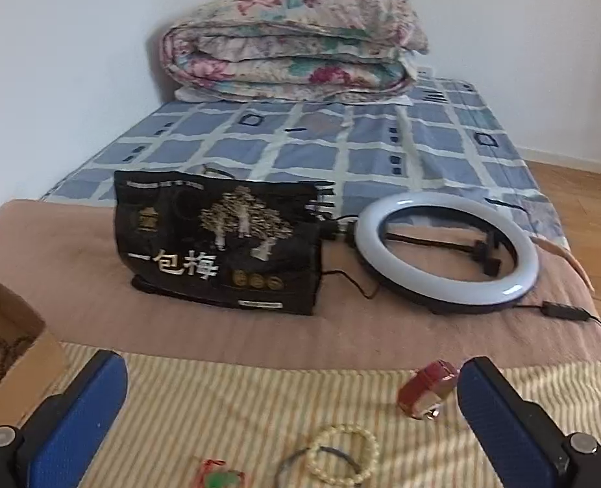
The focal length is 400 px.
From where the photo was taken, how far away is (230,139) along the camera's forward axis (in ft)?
2.790

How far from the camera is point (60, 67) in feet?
2.307

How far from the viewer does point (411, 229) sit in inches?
21.59

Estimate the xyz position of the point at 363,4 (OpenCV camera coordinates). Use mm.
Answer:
(166, -610, 878)

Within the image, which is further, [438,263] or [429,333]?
[438,263]

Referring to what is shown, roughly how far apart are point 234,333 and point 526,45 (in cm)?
151.0

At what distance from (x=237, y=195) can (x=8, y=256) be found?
0.431 metres

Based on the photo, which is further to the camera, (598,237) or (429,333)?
(598,237)

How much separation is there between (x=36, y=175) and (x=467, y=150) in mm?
942

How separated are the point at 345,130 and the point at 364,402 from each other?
70.2 cm

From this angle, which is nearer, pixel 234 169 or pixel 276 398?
pixel 276 398

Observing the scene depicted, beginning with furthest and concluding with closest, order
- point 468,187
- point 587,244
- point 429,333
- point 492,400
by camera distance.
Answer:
point 587,244 → point 468,187 → point 429,333 → point 492,400

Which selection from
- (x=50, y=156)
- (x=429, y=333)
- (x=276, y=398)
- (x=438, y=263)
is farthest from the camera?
(x=50, y=156)

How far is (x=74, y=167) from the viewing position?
81.6 centimetres

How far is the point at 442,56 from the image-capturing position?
1.341 meters

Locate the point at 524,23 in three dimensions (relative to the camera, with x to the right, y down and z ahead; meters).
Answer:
(0.862, -0.832, 1.171)

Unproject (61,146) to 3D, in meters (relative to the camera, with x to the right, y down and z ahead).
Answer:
(-0.534, -0.218, 0.759)

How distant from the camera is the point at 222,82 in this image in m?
1.060

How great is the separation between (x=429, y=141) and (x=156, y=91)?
812 mm

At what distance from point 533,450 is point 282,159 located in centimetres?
75.6

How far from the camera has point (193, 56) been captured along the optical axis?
3.365 feet

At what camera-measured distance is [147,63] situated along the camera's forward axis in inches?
40.76

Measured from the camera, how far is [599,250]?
3.350 feet
